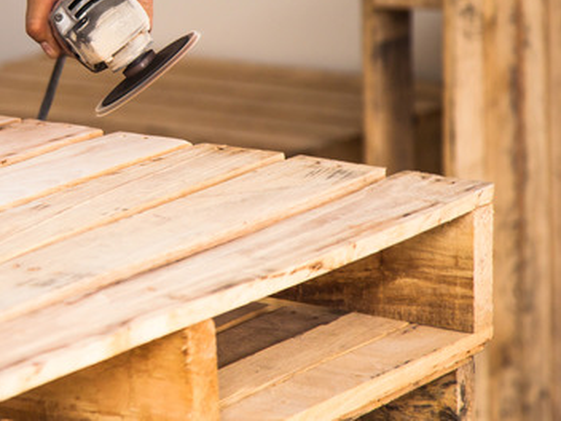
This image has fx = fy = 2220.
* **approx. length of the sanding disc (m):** 0.13
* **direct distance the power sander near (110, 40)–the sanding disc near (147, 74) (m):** 0.06
